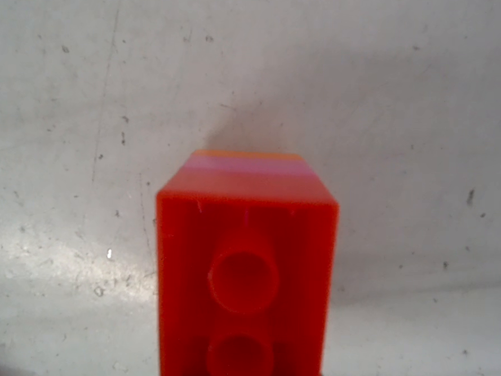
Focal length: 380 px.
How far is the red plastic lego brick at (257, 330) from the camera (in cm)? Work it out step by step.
True size ≈ 3.1 cm
Opposite edges: (160, 325), (324, 334)
Size in pixels = √((324 − 160)² + (334 − 325)²) = 164 px
Distance = focal length × true size ÷ size in pixels = 380 × 3.1 ÷ 164 = 7.2 cm
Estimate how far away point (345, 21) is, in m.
0.108
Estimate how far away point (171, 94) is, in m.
0.113
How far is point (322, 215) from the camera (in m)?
0.068
